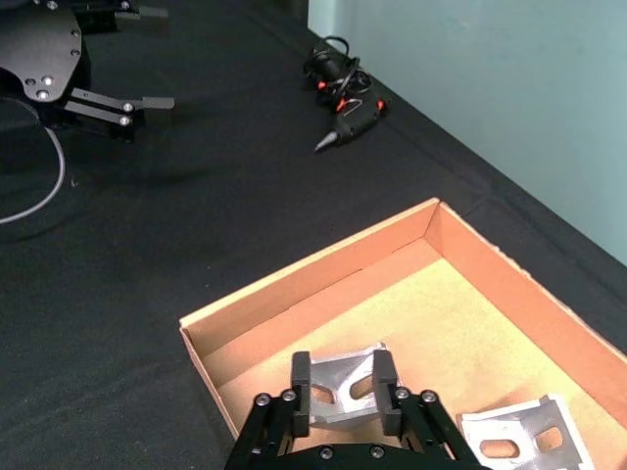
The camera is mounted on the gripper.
What is the range offset of point column 543, row 82 behind point column 539, row 383? (in centimetres) Tell me briefly.
Answer: Close to 33.8 centimetres.
For this image, determine the depth of the box at column 313, row 275. (in centimetres) Answer in a sentence. If it isn't there, say "missing".
Answer: That's 25.0 centimetres.
